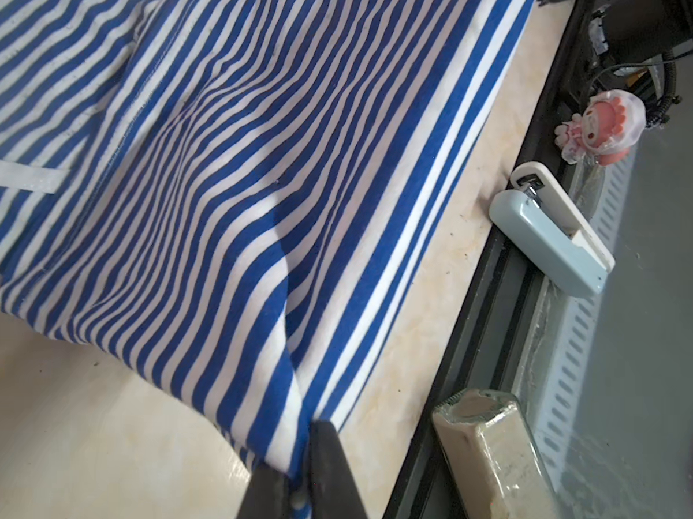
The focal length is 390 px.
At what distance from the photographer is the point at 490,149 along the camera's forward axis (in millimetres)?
336

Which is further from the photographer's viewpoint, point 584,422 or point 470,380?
point 584,422

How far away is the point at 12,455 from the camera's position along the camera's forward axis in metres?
0.16

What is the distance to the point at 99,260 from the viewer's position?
15.6 cm

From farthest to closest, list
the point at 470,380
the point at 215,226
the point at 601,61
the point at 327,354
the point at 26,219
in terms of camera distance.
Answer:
1. the point at 601,61
2. the point at 470,380
3. the point at 26,219
4. the point at 215,226
5. the point at 327,354

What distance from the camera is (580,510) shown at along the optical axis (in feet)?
1.08

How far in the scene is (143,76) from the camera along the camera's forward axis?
18.8 cm

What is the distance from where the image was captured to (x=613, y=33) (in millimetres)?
401

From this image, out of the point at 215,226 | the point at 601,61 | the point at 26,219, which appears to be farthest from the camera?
the point at 601,61

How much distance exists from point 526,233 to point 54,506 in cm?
32.7

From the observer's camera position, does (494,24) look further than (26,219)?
No

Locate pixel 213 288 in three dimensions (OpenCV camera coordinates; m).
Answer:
(-0.040, 0.008, 0.111)

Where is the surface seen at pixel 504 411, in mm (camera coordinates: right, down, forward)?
(91, 83, 250)

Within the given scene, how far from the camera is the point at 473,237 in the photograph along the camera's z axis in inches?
12.42

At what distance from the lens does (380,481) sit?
0.25 m

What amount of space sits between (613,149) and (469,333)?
0.19 meters

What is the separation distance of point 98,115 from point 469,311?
0.27 meters

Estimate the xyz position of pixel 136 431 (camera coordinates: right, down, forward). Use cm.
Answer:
(-10.6, 8.0, 18.6)

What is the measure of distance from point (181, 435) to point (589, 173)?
1.295ft

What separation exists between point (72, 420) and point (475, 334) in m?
0.26

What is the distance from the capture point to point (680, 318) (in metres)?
0.43

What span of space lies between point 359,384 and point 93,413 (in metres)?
0.15
